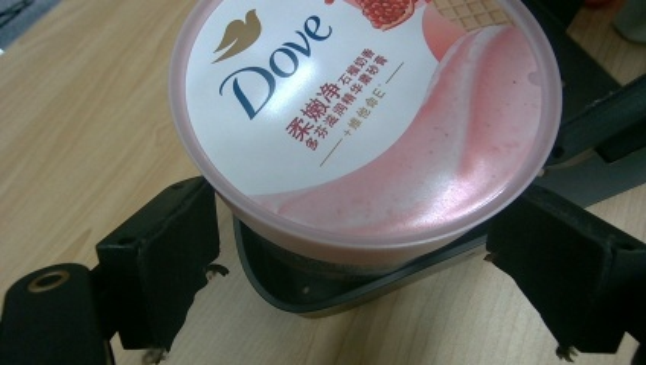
whats closer to the camera the spot at pixel (x=462, y=37) or the spot at pixel (x=337, y=345) spot at pixel (x=462, y=37)
whats closer to the camera the spot at pixel (x=175, y=157) or the spot at pixel (x=389, y=37) spot at pixel (x=389, y=37)
whats closer to the camera the spot at pixel (x=87, y=206) or the spot at pixel (x=495, y=234) spot at pixel (x=495, y=234)
Find the distance between the spot at pixel (x=436, y=139) and the camera. Use inches. 2.7
